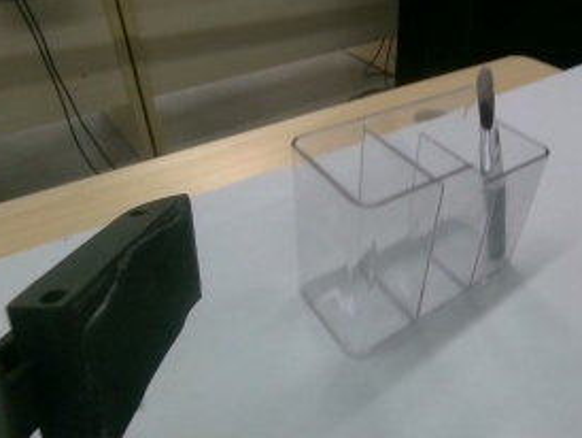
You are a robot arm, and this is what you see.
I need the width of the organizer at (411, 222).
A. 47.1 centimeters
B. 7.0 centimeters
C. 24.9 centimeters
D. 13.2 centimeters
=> D.
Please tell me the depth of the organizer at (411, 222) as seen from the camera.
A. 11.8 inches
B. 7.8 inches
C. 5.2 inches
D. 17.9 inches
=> B.
